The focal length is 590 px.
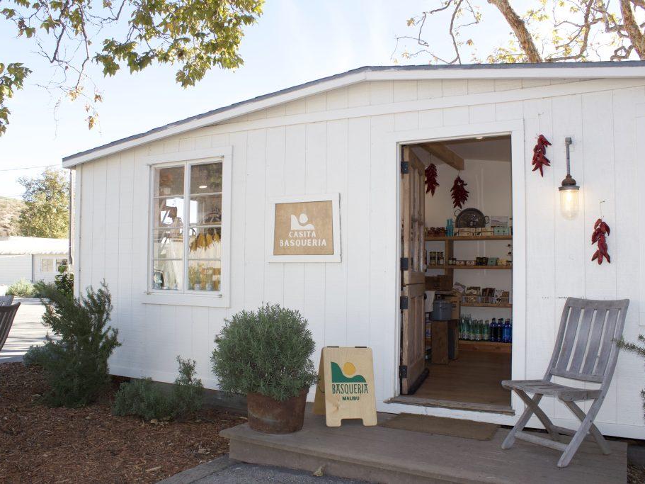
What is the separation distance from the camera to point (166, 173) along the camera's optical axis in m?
6.30

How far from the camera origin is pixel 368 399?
4434 millimetres

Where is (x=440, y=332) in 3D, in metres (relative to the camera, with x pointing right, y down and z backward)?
(1.42, 1.10, -7.12)

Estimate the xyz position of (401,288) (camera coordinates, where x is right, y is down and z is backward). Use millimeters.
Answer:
(676, 393, -5013)

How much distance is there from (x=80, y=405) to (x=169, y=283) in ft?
4.79

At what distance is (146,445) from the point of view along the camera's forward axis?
15.2 feet

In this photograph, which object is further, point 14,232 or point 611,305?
point 14,232

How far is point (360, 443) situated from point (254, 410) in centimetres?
80

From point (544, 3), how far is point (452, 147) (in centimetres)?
732

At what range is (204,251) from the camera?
5958 mm

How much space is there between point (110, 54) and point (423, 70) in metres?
5.01

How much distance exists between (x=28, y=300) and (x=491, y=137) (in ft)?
73.1

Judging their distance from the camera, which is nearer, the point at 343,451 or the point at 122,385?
the point at 343,451

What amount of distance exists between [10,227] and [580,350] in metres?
60.0

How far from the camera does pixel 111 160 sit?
660cm

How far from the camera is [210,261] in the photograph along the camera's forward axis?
590cm

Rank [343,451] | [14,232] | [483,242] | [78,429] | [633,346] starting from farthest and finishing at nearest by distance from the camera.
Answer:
[14,232] → [483,242] → [78,429] → [343,451] → [633,346]

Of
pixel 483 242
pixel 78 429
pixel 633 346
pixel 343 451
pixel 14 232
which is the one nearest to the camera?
pixel 633 346

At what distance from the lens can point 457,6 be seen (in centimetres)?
1220

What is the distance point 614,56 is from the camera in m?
12.0

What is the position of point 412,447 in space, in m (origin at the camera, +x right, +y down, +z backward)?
(0.58, 1.33, -3.81)

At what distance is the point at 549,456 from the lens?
3.67 m
